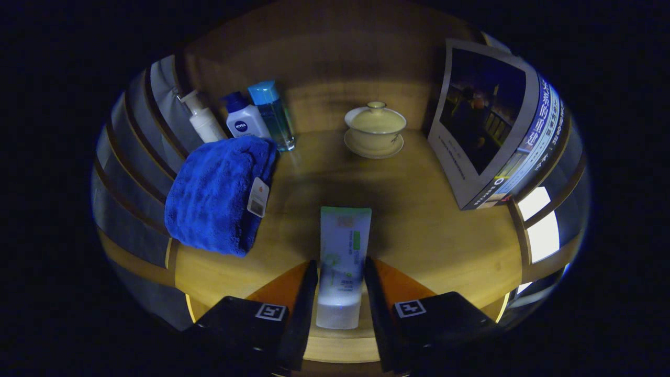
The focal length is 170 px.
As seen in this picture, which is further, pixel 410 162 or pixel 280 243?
pixel 410 162

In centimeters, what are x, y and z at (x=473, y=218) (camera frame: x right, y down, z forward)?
(20.1, 4.0, 19.8)

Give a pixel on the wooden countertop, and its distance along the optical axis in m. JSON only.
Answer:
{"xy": [419, 210], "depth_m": 0.221}

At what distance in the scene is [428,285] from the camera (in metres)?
0.16

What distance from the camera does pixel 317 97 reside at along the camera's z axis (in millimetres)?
263

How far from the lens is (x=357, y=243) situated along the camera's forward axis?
135 mm

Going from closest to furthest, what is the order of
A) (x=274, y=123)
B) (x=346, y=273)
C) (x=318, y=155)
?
(x=346, y=273)
(x=274, y=123)
(x=318, y=155)

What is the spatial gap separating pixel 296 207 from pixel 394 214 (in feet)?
0.46

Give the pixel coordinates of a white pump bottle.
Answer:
[203, 121]

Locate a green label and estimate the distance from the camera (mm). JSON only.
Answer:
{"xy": [356, 241], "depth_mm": 135}

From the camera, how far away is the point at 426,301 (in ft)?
0.21

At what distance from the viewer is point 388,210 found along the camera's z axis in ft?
0.74

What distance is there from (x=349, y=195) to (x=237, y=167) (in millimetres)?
173

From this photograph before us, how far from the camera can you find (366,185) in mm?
256

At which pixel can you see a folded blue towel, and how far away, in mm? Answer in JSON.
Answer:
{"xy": [216, 193], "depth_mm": 196}

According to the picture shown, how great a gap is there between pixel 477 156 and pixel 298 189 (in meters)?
0.27

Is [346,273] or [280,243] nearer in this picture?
[346,273]

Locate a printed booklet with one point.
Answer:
(492,126)

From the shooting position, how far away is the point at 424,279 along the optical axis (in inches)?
6.49

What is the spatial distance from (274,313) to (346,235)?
0.295 feet

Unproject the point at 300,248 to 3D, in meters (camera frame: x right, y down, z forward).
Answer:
(-0.052, 0.079, 0.207)

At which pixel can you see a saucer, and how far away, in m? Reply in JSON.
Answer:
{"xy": [374, 154], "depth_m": 0.274}

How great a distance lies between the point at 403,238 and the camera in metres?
0.20
